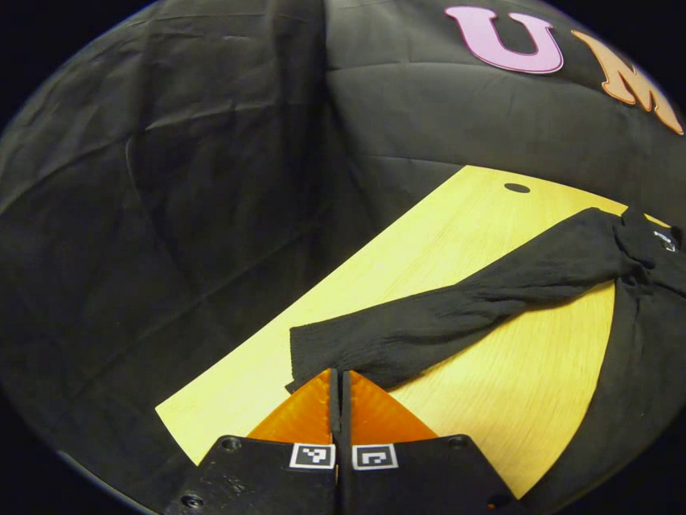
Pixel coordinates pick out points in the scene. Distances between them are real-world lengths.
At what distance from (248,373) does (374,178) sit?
0.709 metres

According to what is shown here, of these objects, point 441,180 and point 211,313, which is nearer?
point 211,313

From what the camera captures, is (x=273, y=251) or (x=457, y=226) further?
(x=273, y=251)

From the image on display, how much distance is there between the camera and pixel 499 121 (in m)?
0.442

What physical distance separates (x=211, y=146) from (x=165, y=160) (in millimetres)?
91

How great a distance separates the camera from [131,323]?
0.310 metres

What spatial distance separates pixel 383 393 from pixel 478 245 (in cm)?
18.6

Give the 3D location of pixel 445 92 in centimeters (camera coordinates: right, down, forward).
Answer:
(25.5, -47.6, 47.7)

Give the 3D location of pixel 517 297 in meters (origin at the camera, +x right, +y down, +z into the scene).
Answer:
(0.131, 0.032, 0.156)

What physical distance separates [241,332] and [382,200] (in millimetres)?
574

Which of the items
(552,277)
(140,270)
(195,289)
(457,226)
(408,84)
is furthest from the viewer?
(408,84)

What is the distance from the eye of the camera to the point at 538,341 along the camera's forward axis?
0.419 feet

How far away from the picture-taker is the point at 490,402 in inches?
4.00

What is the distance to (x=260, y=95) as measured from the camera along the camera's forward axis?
0.407m

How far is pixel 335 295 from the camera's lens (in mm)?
185

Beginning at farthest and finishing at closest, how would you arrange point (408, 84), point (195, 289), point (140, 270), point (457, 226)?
1. point (408, 84)
2. point (195, 289)
3. point (140, 270)
4. point (457, 226)

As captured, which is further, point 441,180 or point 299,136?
point 441,180

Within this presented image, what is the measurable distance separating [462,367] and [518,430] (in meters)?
0.061

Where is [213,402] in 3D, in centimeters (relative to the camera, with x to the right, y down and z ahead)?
(-7.9, 9.9, 11.6)

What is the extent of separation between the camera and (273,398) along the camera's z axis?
0.120 meters

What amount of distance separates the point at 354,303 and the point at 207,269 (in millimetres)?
352

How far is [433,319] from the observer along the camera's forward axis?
15.3cm

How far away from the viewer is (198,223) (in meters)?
0.385
